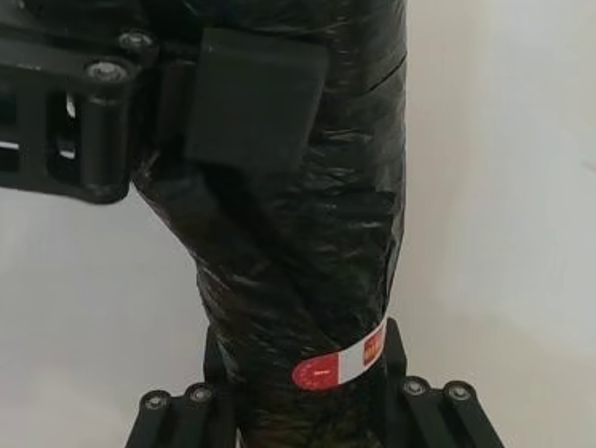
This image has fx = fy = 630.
the garbage bag at x=357, y=125 z-depth - 108 mm
pixel x=521, y=213 z-depth - 180 mm
pixel x=198, y=64 z-depth - 89 mm
pixel x=438, y=292 z-depth - 194 mm
pixel x=216, y=388 z-depth - 150 mm
pixel x=107, y=216 z-depth - 225 mm
distance from camera to pixel x=296, y=298 - 128 mm
measured depth of pixel x=576, y=205 - 175 mm
